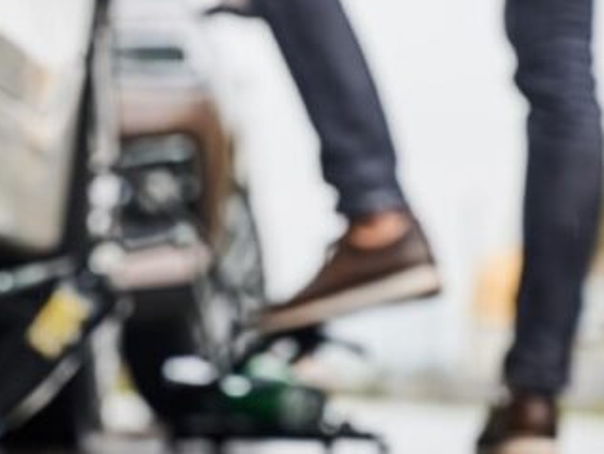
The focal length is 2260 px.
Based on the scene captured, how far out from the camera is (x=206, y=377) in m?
5.04

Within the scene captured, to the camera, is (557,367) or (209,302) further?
(209,302)

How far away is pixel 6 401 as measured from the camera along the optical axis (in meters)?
4.12

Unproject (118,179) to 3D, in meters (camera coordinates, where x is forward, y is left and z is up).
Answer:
(4.47, 0.36, 0.09)

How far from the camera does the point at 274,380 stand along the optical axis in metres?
4.85

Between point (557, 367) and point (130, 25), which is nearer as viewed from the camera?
point (557, 367)

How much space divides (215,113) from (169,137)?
247 mm

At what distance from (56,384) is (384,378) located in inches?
1124

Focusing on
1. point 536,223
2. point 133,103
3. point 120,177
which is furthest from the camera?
point 133,103

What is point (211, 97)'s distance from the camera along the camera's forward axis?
599 centimetres

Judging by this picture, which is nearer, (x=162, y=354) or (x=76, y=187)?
(x=76, y=187)

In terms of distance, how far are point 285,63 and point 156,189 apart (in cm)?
169

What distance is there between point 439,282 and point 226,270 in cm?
225

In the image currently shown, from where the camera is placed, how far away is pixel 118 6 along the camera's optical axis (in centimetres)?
608

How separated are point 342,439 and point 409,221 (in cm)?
115

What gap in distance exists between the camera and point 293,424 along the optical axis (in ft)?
15.6

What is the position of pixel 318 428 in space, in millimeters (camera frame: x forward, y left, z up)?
(4753, -34, -421)

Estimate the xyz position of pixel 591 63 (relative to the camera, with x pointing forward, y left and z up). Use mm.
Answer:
(4002, -513, 289)

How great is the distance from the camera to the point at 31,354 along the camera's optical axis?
4153mm

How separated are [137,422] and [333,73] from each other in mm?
6668

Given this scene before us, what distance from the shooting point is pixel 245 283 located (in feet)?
21.1

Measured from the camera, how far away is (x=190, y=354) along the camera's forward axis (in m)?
5.75

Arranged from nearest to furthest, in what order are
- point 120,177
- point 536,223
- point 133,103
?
point 536,223
point 120,177
point 133,103
